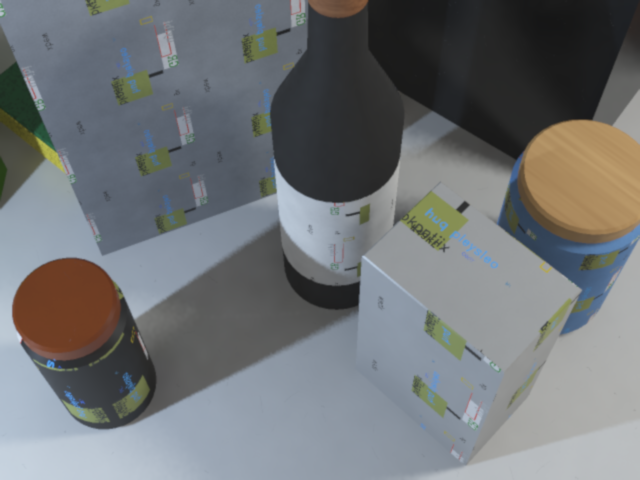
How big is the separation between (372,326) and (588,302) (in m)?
0.15

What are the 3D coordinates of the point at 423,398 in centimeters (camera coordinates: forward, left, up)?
(63.3, -6.5, -9.9)

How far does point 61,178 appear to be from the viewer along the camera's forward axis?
772mm

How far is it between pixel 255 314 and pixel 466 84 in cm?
22.8

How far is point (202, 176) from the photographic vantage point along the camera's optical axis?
70.3cm

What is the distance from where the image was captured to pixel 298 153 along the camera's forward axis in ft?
1.82

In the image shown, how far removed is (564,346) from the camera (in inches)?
27.67

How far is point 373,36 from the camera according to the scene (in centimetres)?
77.2

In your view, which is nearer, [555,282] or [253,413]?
[555,282]

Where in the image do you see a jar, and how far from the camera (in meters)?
(577, 206), 0.585 meters

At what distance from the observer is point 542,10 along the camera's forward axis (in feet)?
2.08

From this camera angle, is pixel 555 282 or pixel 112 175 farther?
pixel 112 175

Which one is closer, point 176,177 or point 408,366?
point 408,366

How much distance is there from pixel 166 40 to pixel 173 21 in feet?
0.05

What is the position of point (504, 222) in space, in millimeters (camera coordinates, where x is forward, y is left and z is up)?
(636, -116, 11)

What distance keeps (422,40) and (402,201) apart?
0.390 feet

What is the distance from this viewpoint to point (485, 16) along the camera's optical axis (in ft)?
2.21

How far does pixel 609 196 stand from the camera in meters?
0.59
